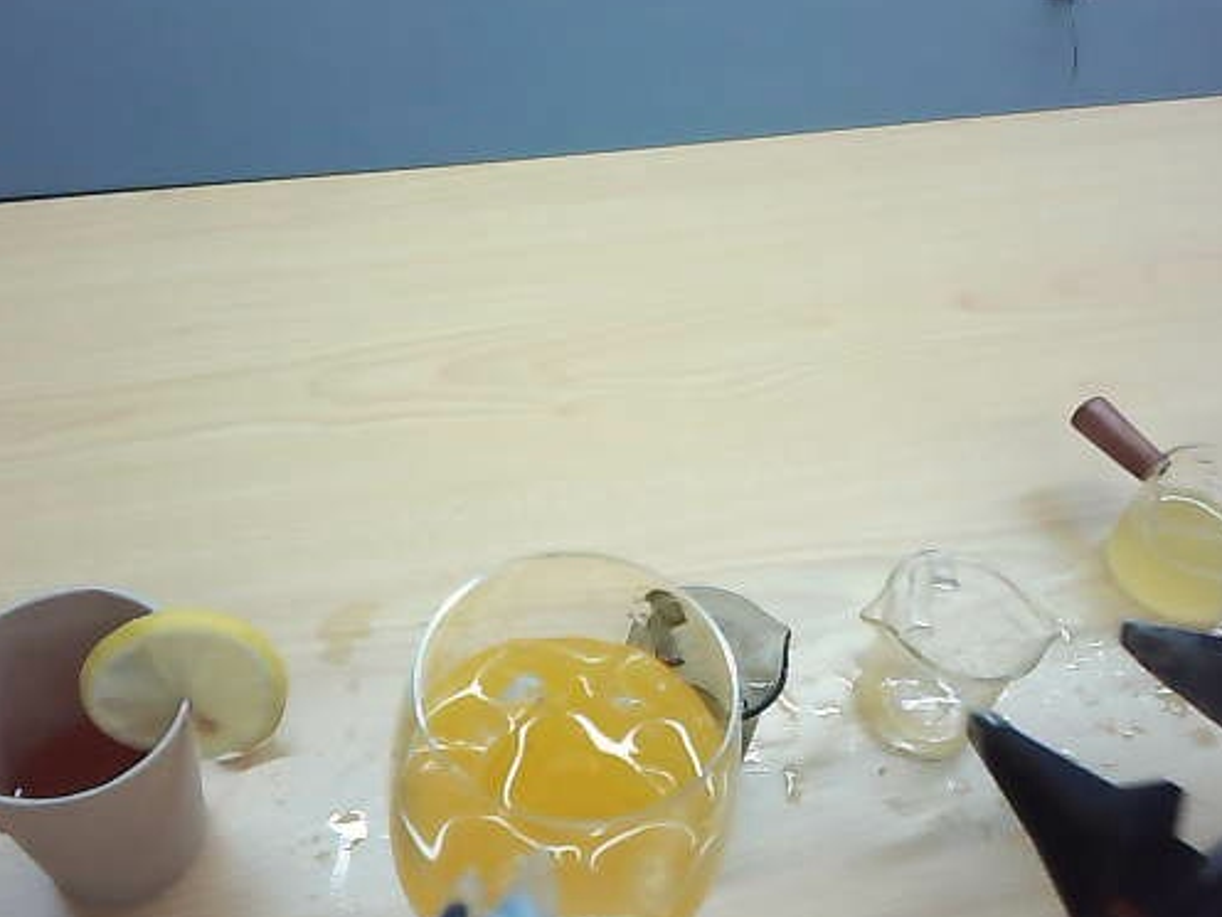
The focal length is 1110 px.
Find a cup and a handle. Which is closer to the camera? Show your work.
Cup: pixel (109, 819), depth ≈ 32.6 cm
Handle: pixel (1112, 432), depth ≈ 52.1 cm
Depths: 32.6 < 52.1
Closer to the camera: cup
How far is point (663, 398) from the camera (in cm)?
57.6
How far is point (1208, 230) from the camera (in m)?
0.726
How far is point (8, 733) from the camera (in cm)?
36.5
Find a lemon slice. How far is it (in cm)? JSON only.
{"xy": [158, 661], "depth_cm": 32.7}
